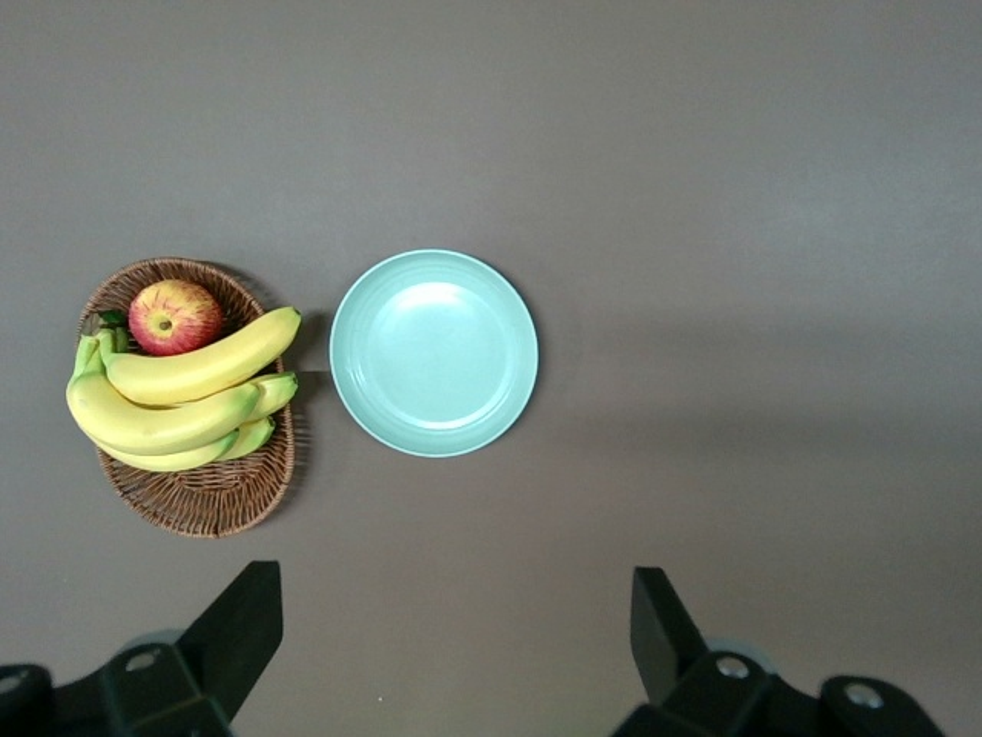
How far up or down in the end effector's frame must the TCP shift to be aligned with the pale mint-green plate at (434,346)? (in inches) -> up: 2.1 in
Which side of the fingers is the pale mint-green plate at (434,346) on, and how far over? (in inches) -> left: 2.0 in
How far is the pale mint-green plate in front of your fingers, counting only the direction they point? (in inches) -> roughly 16.6 in
